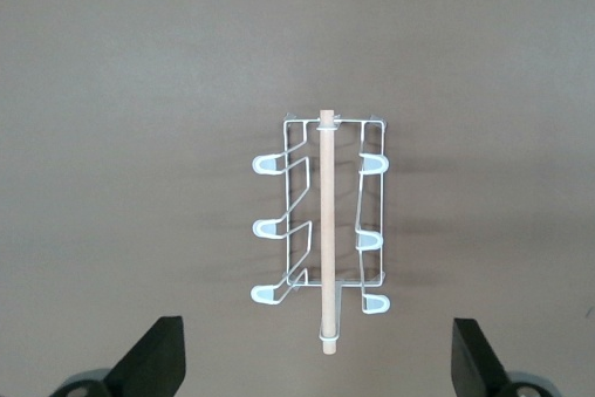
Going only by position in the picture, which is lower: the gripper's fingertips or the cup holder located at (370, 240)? The gripper's fingertips
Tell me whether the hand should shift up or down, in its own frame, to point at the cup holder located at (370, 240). Down
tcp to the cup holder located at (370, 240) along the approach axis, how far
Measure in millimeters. 300 mm
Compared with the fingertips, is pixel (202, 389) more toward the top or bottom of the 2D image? Bottom
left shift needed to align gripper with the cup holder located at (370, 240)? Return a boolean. False
